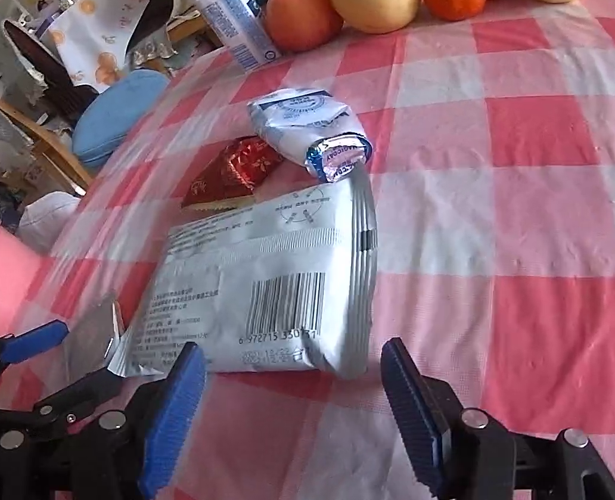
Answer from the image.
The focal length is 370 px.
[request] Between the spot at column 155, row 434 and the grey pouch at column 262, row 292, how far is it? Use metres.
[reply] 0.078 m
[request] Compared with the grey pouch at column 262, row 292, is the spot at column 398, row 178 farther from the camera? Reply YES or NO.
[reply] YES
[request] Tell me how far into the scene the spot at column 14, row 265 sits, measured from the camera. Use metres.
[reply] 0.329 m
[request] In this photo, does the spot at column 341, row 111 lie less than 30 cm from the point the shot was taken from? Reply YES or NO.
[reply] YES
